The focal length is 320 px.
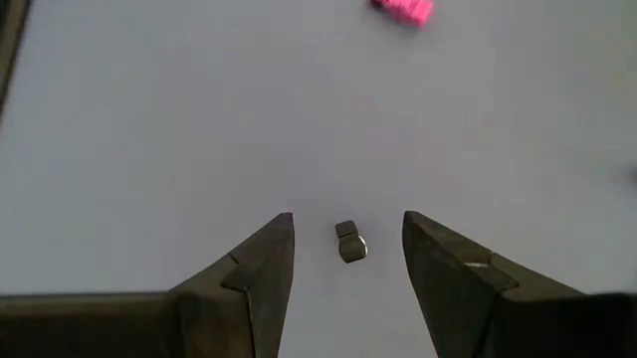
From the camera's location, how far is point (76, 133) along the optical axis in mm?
180

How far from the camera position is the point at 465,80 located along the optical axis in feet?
0.588

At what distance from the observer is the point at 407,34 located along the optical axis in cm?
17.9

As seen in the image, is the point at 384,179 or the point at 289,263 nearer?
the point at 289,263

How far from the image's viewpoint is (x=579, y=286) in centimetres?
18.2

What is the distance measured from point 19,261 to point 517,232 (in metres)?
0.282

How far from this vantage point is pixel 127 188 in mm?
180

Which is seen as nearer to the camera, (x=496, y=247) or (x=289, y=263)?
(x=289, y=263)

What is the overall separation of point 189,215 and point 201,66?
0.083 metres

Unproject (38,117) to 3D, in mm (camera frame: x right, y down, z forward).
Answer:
(-157, -34, 180)

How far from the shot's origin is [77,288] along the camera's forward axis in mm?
182

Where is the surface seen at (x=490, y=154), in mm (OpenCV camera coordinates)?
(97, -14, 180)

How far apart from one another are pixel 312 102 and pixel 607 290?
0.652 ft

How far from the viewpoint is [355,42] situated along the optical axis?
17.9 cm

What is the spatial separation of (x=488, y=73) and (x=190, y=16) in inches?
6.63

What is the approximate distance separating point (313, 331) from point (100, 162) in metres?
0.153

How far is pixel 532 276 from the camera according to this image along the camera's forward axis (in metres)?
0.064

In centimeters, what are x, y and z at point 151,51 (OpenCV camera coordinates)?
(-9.2, -7.1, 17.9)

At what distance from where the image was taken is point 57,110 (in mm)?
180

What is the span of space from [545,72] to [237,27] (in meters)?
0.174

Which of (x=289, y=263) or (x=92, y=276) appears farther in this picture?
(x=92, y=276)
